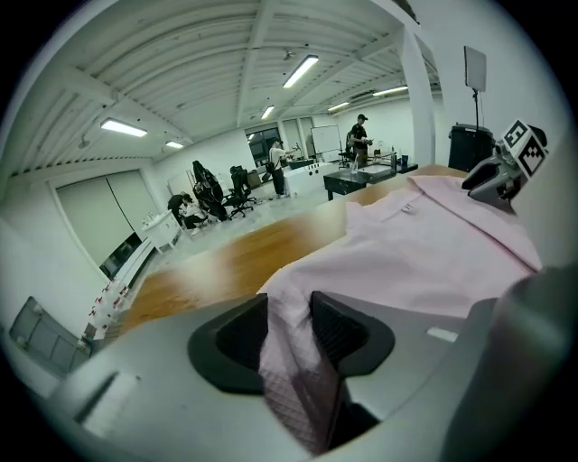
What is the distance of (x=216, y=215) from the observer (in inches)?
124.20

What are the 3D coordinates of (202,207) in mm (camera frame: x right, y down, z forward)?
(-2172, -553, 3169)

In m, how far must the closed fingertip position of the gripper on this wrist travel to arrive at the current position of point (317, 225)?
0.13

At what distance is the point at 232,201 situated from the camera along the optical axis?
313.7 centimetres

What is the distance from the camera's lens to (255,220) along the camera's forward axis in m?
2.90

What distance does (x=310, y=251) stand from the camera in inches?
6.73

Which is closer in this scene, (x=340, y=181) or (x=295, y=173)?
(x=340, y=181)

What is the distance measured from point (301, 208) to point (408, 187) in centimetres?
261.8

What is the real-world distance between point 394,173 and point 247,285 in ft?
4.74

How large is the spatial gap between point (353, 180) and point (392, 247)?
3.430 feet

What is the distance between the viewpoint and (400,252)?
4.51 inches

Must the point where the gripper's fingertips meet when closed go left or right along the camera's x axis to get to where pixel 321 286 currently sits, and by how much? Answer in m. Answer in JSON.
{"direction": "right", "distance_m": 0.021}

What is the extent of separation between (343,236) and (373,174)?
1.23 m

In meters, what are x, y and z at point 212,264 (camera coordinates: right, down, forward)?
(-0.118, 0.058, 0.197)

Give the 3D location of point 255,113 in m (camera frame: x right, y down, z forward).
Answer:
(-1.117, -4.030, 3.853)

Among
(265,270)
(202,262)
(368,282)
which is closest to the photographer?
(368,282)

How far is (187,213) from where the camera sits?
3.12 m

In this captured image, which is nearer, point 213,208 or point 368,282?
point 368,282

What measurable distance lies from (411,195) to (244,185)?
413.7 cm

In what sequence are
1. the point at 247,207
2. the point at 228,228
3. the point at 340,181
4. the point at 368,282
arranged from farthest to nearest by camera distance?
the point at 247,207, the point at 228,228, the point at 340,181, the point at 368,282

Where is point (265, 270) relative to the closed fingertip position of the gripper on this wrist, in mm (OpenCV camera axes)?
(-34, -2, 52)

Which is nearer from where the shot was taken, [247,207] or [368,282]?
[368,282]

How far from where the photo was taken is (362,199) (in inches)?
9.96

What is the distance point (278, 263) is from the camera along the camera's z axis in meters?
0.17

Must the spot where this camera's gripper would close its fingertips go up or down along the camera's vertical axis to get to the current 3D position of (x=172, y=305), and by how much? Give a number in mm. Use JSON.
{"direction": "down", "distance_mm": 51}

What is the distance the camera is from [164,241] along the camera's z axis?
2.68 metres

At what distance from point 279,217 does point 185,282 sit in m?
2.62
